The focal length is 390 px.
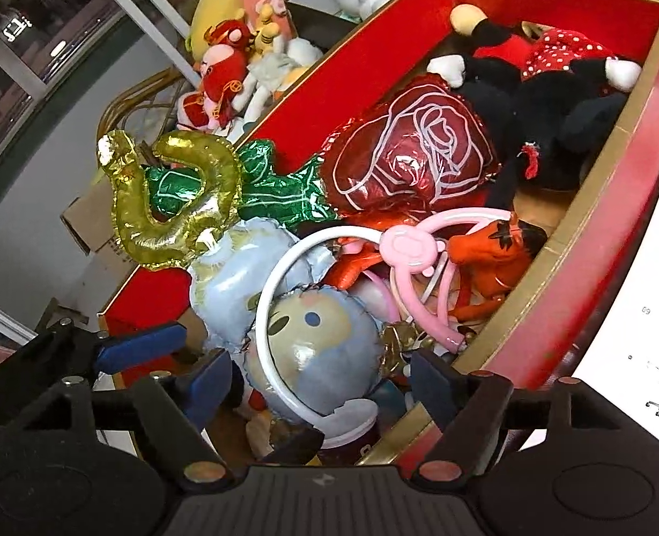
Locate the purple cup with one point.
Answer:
(353,430)

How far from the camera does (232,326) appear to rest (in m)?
0.29

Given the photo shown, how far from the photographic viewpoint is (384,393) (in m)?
0.27

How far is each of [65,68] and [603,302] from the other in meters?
2.81

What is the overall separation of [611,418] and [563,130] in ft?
0.71

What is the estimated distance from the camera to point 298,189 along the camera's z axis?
0.33 metres

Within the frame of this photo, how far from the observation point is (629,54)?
233 millimetres

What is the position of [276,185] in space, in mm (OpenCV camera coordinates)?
(-45, -70, 333)

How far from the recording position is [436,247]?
25.6 centimetres

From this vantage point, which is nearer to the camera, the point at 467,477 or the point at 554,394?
the point at 467,477

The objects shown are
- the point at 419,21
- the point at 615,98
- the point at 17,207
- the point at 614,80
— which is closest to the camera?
the point at 615,98

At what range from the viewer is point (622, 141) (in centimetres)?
15.8

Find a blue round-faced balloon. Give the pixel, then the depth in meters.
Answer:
(313, 346), 0.262 meters

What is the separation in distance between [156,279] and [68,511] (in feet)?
1.15

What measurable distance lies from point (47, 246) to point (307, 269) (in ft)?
9.63

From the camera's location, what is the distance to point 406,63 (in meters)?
0.37

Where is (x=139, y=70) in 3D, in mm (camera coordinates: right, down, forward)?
(-1242, -1292, 2180)

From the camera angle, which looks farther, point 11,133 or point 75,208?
point 11,133

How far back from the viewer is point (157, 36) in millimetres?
1198
